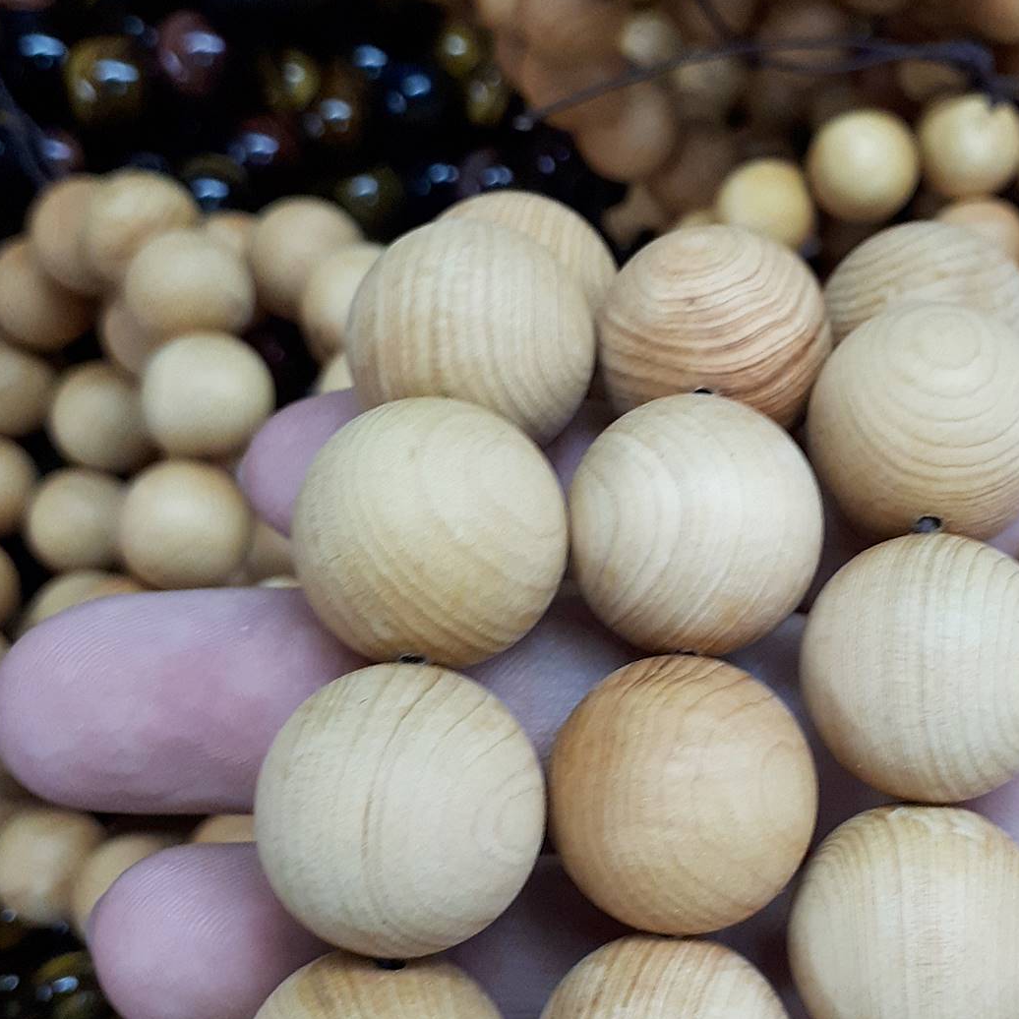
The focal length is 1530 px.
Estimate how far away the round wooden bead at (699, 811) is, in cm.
11.4
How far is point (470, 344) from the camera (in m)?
0.114
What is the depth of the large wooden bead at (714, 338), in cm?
13.3
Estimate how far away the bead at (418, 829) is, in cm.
10.8
